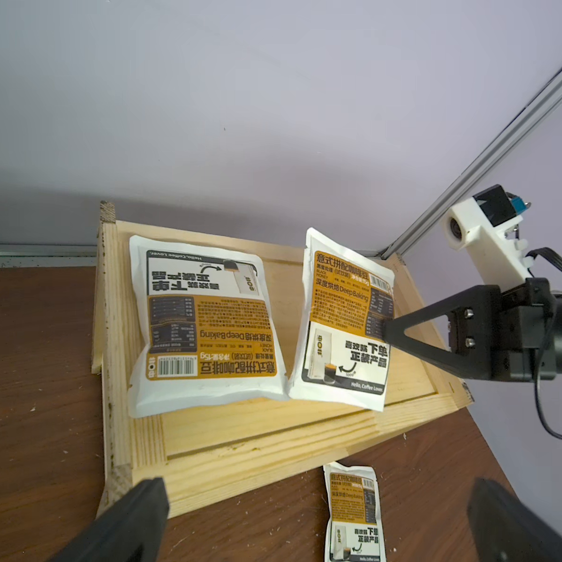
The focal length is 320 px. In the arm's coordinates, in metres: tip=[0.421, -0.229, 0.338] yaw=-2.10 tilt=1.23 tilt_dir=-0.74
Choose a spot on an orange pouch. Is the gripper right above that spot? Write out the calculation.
Orange pouch: at (348, 318)
Going straight down, the gripper lands at: (145, 554)
Gap right in the picture ≈ 0.072 m
Gap up in the picture ≈ 0.125 m
Picture right, in the arm's axes = (cos(yaw), sin(yaw)) = (cos(-2.10), sin(-2.10)) = (-0.505, -0.863)
Picture up, in the arm's axes = (-sin(yaw), cos(yaw)) = (0.863, -0.505)
Move = gap right × picture right + gap up × picture up = 0.072 × (-0.505, -0.863) + 0.125 × (0.863, -0.505) = (0.072, -0.125) m
Goal = tip + move = (0.421, -0.229) + (0.072, -0.125) = (0.493, -0.354) m
Distance to move = √(0.072² + (-0.125)²) = 0.144 m
Lined up (within 0.02 m)? 0.144 ≥ 0.02, so no
